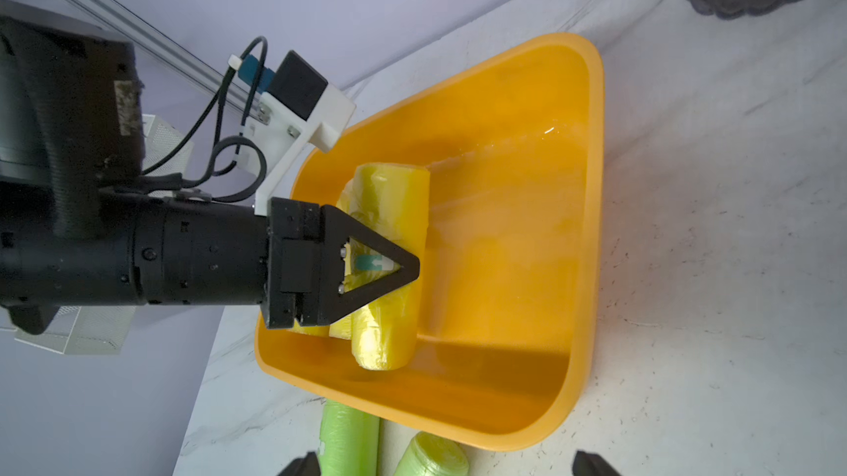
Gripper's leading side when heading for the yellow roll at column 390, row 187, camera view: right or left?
left
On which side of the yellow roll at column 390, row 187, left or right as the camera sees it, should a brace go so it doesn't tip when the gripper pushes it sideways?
left
